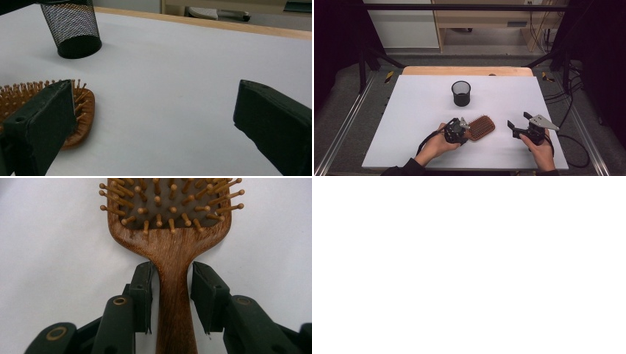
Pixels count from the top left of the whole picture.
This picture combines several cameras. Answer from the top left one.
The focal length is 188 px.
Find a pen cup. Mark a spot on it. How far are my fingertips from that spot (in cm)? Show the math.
Where the fingertips would meet: pixel (151, 87), depth ≈ 11.2 cm
Pen cup: pixel (69, 19), depth ≈ 28.7 cm
Ahead = object depth − fingertip depth = 28.7 − 11.2 = 17.5 cm
Right of the fingertips ≈ -11.2 cm
Down from the fingertips ≈ -9.3 cm
Straight-line distance = √(ahead² + right² + down²) = √(17.5² + (-11.2)² + (-9.3)²) = 22.8 cm
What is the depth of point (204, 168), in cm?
16.0
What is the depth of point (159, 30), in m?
0.396
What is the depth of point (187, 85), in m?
0.249
